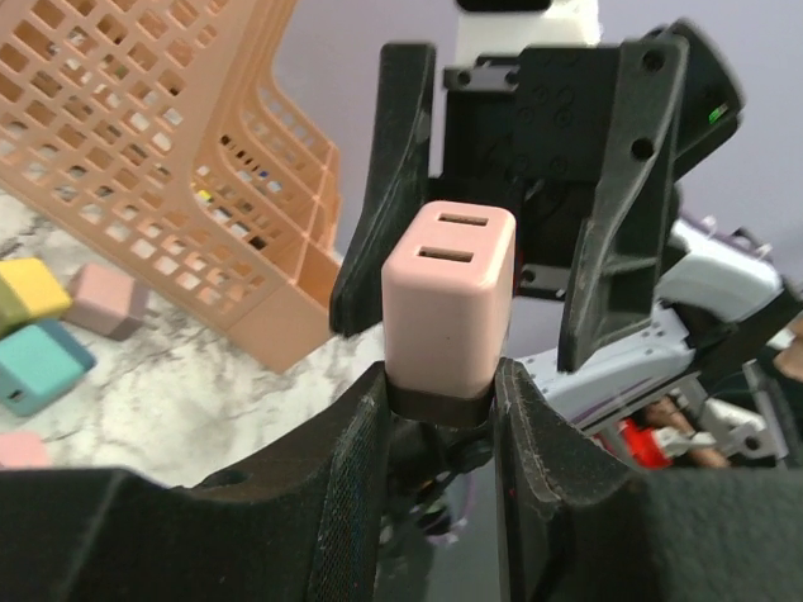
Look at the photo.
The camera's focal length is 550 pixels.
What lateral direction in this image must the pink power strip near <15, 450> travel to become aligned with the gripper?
Right
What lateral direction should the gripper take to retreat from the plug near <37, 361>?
Right
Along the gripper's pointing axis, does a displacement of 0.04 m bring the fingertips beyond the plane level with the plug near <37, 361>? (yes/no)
No
